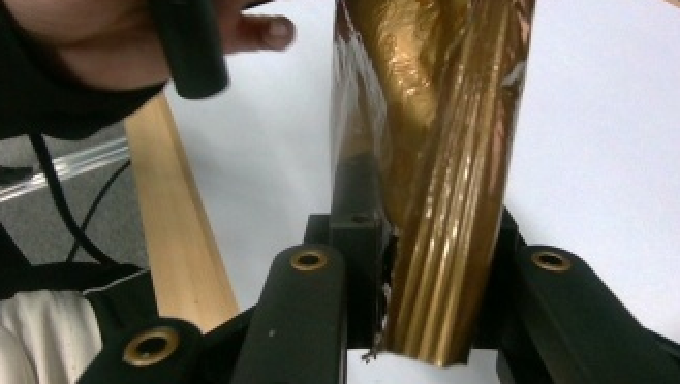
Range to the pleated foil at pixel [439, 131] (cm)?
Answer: Roughly 7.5 cm
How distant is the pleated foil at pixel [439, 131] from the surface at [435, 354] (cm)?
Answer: Roughly 3.7 cm
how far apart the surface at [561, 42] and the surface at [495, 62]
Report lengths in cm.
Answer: Roughly 41.6 cm
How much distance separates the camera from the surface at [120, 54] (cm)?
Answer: Roughly 20.7 cm
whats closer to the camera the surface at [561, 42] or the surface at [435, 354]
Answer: The surface at [435, 354]
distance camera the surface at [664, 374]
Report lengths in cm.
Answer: Roughly 5.0 cm
